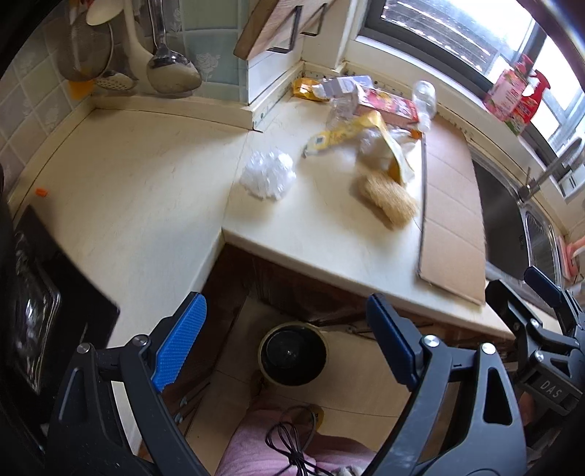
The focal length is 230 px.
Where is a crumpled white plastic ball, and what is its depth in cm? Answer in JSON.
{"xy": [268, 174], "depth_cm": 31.3}
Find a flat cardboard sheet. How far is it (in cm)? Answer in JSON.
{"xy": [452, 220], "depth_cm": 36.5}
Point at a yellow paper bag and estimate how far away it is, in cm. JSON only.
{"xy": [348, 132], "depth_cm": 35.4}
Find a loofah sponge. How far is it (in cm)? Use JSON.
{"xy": [388, 200], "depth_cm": 32.7}
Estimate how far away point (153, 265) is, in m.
0.275
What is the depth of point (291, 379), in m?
0.824
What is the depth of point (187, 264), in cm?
28.3
